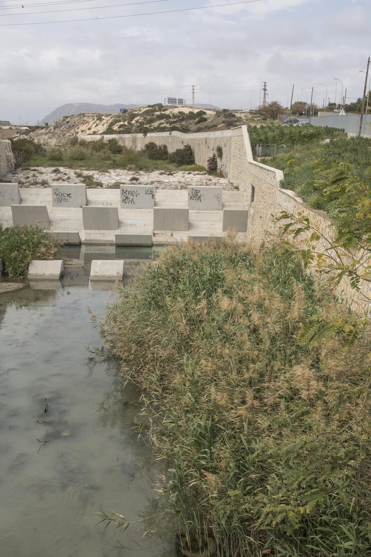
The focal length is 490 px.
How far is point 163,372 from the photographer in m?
7.86

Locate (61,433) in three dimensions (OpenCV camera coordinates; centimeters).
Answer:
(-180, 225, 703)

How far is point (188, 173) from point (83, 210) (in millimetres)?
10973

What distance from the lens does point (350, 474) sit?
4495mm

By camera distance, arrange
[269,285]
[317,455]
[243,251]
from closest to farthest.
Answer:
1. [317,455]
2. [269,285]
3. [243,251]

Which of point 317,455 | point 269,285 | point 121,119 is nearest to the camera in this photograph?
point 317,455

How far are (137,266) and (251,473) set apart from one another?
40.9ft

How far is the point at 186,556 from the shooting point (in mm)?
4928

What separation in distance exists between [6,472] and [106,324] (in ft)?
12.2

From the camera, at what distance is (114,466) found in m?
6.35

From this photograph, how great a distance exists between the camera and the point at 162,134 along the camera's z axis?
4127 centimetres

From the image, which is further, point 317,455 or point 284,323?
point 284,323

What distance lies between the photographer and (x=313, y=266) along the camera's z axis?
9422mm

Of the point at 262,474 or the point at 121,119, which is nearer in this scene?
the point at 262,474

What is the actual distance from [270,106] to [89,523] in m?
50.2

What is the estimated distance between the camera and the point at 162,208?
2011 centimetres

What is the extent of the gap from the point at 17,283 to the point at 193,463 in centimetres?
1033

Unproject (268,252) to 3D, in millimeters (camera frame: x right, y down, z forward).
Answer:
(1723, -539, 10234)

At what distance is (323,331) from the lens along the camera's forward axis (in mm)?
3089

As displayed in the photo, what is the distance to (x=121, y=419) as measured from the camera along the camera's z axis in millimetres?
7453

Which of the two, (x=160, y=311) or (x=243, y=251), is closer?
(x=160, y=311)

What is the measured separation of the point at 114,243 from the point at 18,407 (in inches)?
502

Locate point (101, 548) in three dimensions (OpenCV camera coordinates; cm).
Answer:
(-88, 284, 503)
